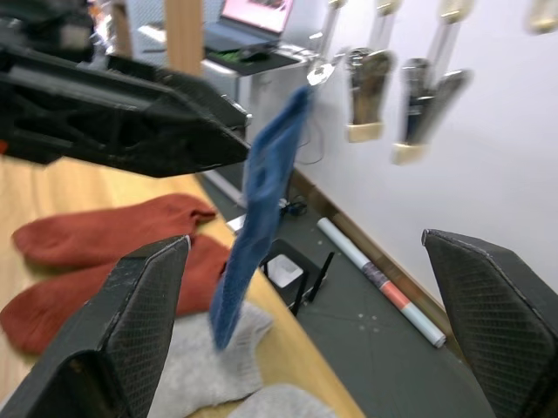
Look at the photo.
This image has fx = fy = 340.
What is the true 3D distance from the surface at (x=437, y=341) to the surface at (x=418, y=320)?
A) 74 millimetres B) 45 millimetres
A)
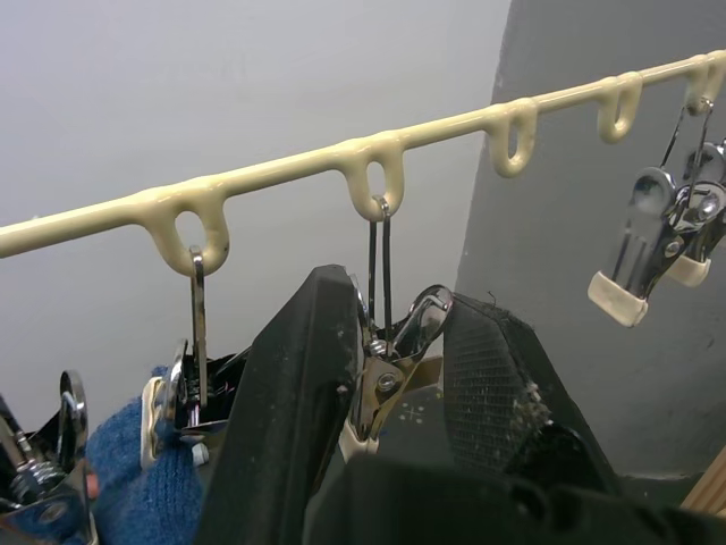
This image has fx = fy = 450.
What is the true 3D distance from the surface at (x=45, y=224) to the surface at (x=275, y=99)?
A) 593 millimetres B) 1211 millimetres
A)
